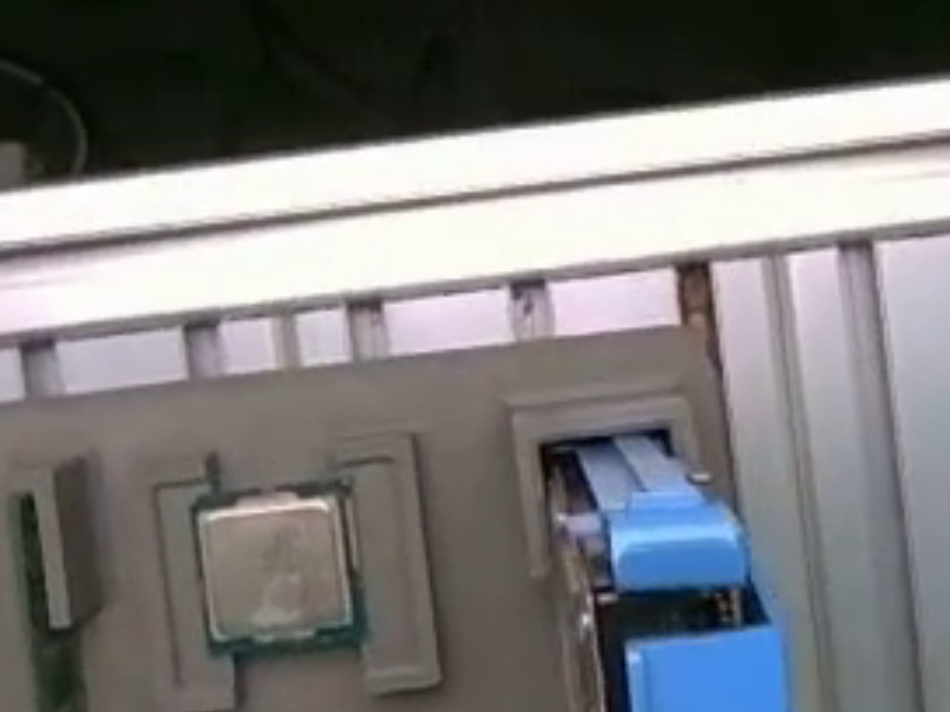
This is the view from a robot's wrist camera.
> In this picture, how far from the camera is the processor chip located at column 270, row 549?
31.3 cm.
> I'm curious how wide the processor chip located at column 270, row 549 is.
3.4 cm.
